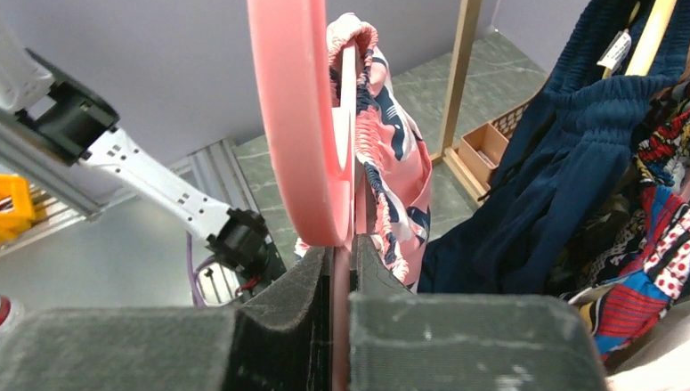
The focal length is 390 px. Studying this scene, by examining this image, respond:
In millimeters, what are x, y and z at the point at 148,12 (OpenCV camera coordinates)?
(-296, -277, 591)

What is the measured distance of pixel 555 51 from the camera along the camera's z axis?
814 millimetres

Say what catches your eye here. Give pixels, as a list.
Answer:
- hanger (292, 115)

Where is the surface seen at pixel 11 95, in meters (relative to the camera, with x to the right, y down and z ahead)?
(-0.363, -0.109, 0.434)

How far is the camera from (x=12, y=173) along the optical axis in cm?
84.1

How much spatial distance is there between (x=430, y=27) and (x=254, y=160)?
0.488 metres

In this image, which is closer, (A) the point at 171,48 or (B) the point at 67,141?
(B) the point at 67,141

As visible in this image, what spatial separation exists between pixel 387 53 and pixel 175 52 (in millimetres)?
430

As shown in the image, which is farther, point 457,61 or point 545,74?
point 545,74

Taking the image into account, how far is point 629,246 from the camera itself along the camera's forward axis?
0.292 meters

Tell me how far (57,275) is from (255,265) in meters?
0.394

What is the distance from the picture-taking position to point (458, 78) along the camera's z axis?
0.576 m

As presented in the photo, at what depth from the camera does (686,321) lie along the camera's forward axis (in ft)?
0.682

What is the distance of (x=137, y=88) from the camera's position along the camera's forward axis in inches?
26.68

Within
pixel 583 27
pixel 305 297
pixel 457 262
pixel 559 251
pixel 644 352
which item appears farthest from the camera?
pixel 457 262

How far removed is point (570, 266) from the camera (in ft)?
1.111

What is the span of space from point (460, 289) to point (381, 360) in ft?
1.927

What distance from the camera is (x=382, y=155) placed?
218mm
